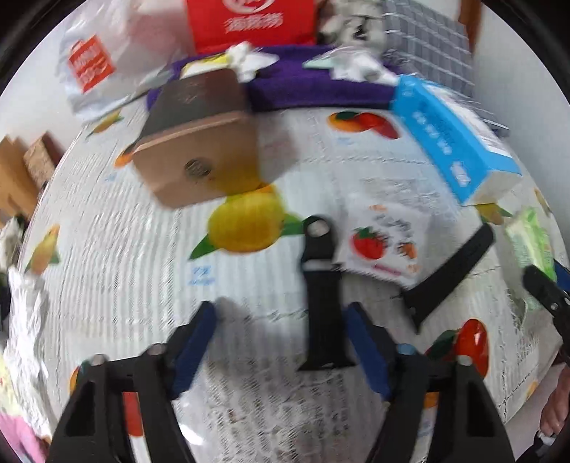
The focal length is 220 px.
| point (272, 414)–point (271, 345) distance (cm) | 4.0 |
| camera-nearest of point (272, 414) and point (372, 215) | point (272, 414) |
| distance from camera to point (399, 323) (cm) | 11.3 |
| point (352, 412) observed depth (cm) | 8.7 |
